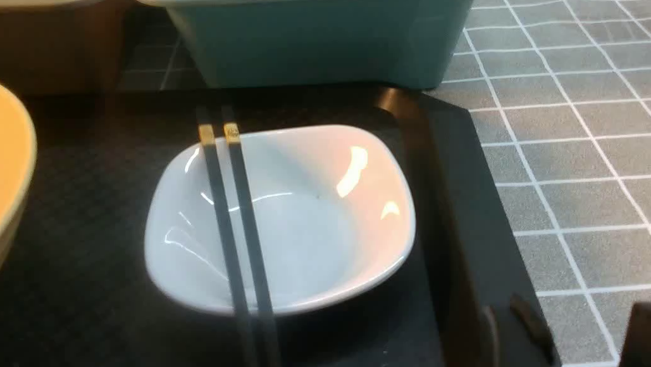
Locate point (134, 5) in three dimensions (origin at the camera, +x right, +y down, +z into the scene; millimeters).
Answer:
(-143, -133, 445)

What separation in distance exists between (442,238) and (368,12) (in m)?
0.15

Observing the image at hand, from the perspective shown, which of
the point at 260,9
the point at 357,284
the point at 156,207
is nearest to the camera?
the point at 357,284

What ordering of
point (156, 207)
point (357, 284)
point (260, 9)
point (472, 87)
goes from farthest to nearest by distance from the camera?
point (472, 87)
point (260, 9)
point (156, 207)
point (357, 284)

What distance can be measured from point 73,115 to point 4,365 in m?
0.19

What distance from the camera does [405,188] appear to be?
0.913 ft

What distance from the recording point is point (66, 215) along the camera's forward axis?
328 mm

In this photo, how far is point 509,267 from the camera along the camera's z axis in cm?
24.2

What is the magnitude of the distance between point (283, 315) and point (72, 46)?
0.23 m

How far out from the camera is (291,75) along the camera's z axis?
38.9 cm

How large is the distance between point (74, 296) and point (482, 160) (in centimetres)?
21.3

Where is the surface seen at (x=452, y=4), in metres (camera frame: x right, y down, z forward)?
(0.077, -0.108, 0.346)

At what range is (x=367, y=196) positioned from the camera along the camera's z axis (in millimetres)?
298

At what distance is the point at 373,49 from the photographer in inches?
14.62

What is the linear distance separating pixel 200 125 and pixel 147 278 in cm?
11.8

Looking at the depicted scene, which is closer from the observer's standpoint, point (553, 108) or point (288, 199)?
point (288, 199)

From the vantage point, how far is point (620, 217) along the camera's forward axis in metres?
0.30

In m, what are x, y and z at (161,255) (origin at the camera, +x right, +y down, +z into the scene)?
(-0.073, 0.032, 0.262)

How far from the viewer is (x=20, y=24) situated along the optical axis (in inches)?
13.85

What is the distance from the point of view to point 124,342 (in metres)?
0.26

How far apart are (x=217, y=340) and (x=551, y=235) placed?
175mm

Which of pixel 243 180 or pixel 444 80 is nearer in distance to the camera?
pixel 243 180

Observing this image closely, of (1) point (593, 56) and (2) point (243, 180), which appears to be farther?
(1) point (593, 56)
